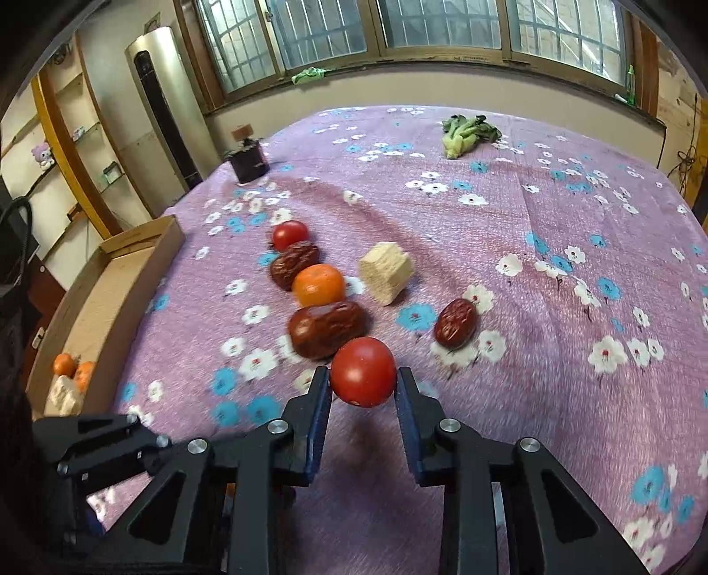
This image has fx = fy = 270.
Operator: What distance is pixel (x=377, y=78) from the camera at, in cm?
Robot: roughly 95.5 centimetres
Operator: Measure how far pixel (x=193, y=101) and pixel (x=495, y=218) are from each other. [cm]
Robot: roughly 210.4 centimetres
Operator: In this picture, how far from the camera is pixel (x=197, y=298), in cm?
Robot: roughly 22.0 centimetres
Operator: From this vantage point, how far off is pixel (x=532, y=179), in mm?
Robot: roughly 248 millimetres
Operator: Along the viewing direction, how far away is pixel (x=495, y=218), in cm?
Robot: roughly 20.5 centimetres
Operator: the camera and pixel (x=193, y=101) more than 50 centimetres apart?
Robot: yes
